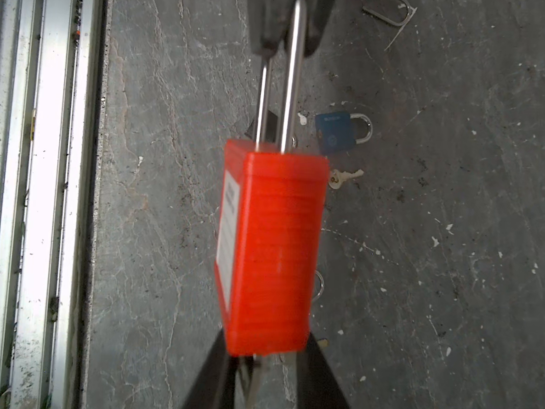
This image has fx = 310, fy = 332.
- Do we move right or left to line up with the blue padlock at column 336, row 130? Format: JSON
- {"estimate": "right"}
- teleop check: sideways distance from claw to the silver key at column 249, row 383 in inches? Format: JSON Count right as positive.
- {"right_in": -0.1}
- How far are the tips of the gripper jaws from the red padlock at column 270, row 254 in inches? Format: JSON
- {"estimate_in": 1.6}
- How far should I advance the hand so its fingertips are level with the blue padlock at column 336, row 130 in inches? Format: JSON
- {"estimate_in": 9.3}
